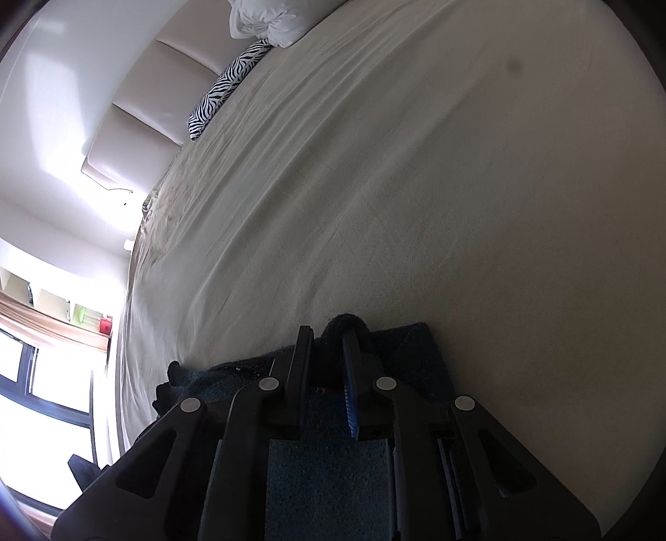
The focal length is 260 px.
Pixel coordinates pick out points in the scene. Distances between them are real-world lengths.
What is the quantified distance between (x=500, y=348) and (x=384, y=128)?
5.48 inches

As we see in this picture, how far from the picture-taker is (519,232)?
0.078m

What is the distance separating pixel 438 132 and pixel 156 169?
1.519m

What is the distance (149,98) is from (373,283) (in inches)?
57.84

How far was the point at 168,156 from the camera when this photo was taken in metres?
1.117

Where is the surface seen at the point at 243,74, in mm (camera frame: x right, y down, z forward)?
(-343, -779, 785)

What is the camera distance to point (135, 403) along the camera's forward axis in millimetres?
338

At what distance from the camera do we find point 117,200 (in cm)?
124.5

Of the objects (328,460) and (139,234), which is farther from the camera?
(139,234)

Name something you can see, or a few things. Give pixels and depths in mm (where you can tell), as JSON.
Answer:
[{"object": "garment", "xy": [412, 354], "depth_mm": 90}, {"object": "window", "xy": [42, 375]}, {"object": "sheet", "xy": [416, 167], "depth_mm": 120}]

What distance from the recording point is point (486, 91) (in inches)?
3.96

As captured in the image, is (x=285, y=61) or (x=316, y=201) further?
(x=285, y=61)

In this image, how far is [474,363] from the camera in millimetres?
75

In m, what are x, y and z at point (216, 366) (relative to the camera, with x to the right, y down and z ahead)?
(-0.087, 0.078, 0.177)

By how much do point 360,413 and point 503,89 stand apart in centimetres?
17.0

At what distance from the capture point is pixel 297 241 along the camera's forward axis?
0.162m

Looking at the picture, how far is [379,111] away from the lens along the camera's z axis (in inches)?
6.03

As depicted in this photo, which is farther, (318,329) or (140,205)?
(140,205)
